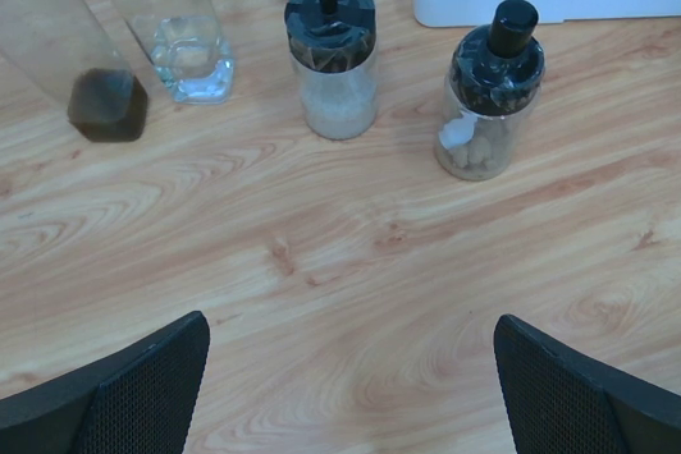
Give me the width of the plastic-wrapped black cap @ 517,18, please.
24 millimetres.
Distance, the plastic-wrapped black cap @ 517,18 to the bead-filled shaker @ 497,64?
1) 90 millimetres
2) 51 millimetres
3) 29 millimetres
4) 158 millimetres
3
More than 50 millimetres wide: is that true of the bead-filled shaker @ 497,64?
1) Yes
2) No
1
